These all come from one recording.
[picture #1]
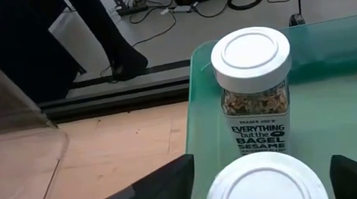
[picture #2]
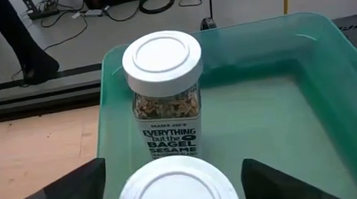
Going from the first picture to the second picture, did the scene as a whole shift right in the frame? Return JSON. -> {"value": "no"}
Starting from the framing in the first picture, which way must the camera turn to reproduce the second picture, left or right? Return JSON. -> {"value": "right"}
